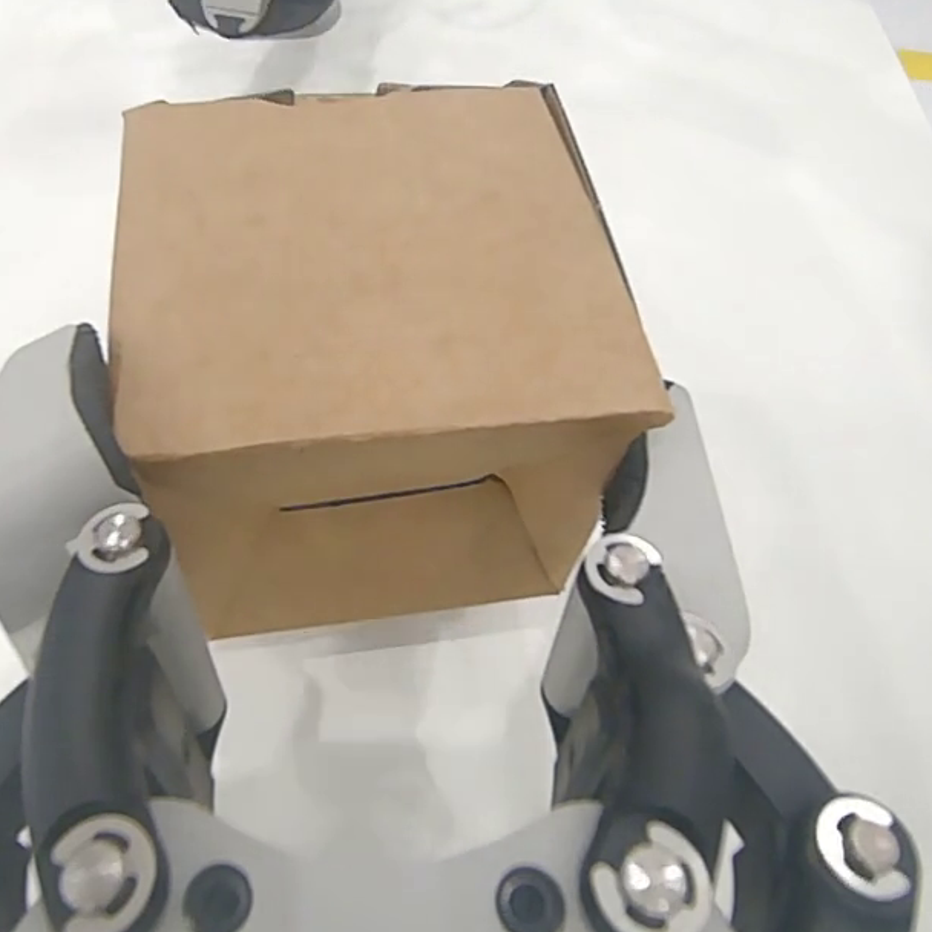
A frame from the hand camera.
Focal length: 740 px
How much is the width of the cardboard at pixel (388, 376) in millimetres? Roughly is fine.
Roughly 76mm
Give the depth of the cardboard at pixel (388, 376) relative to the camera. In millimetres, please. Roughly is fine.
Roughly 102mm
